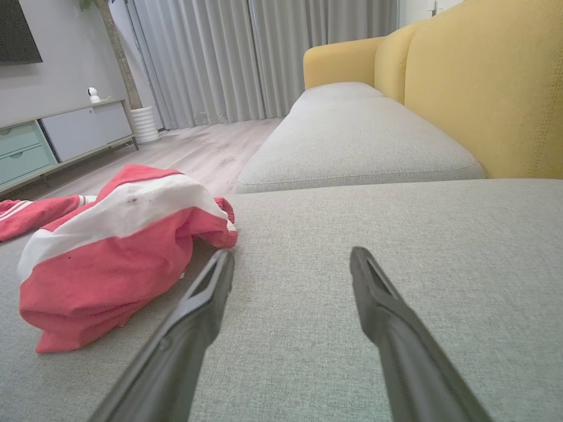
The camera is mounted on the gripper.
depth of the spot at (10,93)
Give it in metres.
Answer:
2.148 metres.
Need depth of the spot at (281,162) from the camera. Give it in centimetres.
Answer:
68.4 centimetres.
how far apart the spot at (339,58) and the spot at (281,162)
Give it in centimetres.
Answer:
227.9 centimetres.
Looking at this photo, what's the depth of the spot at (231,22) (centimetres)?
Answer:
341.2 centimetres.
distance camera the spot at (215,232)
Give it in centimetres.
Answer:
25.9 centimetres.
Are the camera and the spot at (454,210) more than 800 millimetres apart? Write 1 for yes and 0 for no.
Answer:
0
